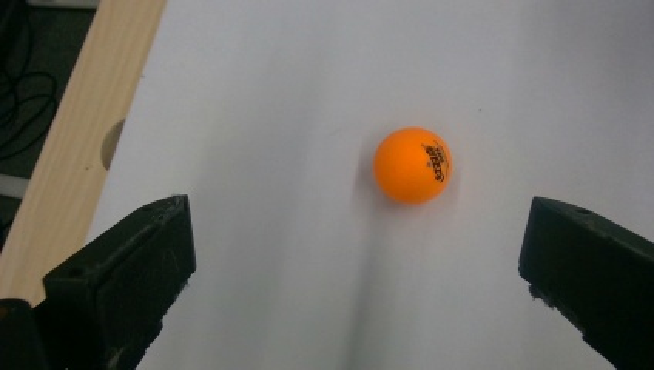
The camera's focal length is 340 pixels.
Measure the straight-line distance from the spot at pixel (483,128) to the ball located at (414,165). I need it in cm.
Approx. 6.6 centimeters
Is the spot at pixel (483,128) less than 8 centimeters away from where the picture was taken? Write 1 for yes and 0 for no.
0
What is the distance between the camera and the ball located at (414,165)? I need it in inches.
Approx. 6.3 inches
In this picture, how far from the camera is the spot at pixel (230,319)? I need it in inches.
Approx. 7.8 inches
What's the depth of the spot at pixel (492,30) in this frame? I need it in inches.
Approx. 8.2 inches
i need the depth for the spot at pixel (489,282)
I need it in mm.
Approx. 175 millimeters
